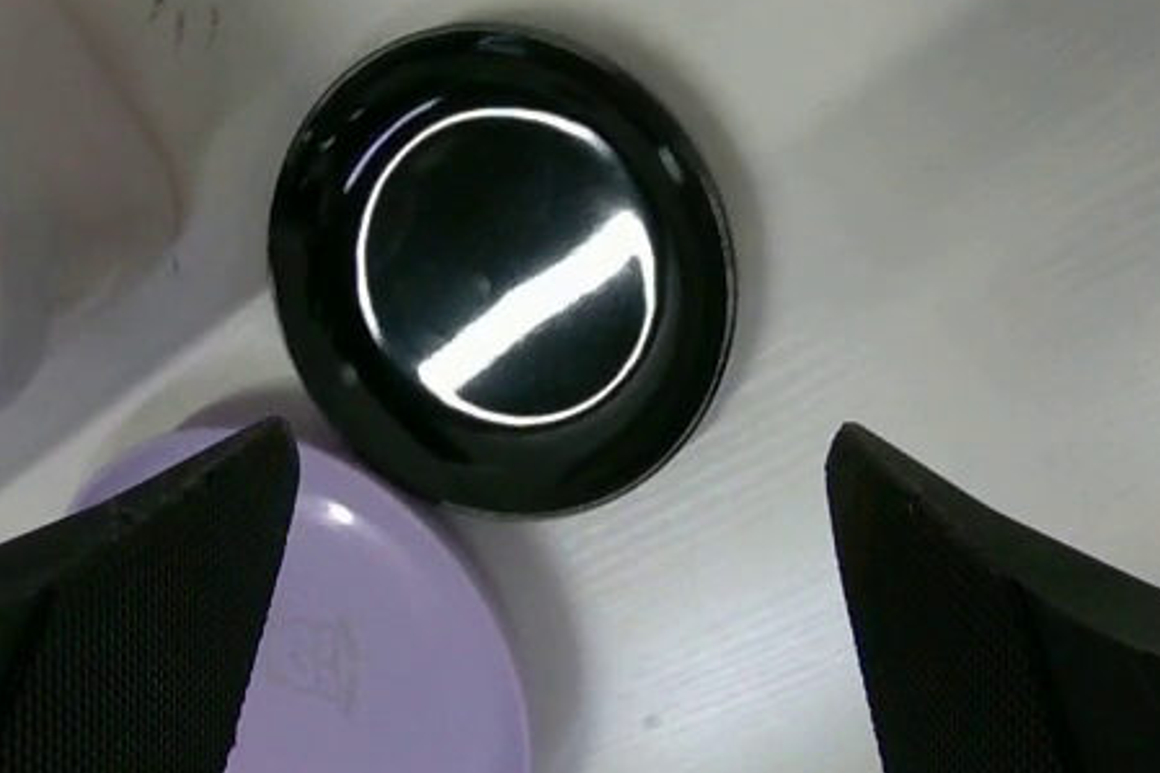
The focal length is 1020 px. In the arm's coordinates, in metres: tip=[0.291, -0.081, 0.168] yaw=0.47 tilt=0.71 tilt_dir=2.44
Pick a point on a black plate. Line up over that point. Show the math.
Black plate: pixel (502, 267)
Going straight down, the gripper lands at: (755, 264)
Gap right in the image ≈ -0.077 m
Gap up in the image ≈ -0.004 m
Image right, in the arm's axes = (cos(yaw), sin(yaw)) = (cos(0.47), sin(0.47)) = (0.892, 0.453)
Image up, in the arm's axes = (-sin(yaw), cos(yaw)) = (-0.453, 0.892)
Move = gap right · image right + gap up · image up = -0.077 · (0.892, 0.453) + (-0.004) · (-0.453, 0.892) = (-0.067, -0.038) m
New position = tip + move = (0.291, -0.081) + (-0.067, -0.038) = (0.224, -0.119) m
Distance to move = √((-0.067)² + (-0.038)²) = 0.077 m
Already lined up (within 0.02 m)? 0.077 ≥ 0.02, so no
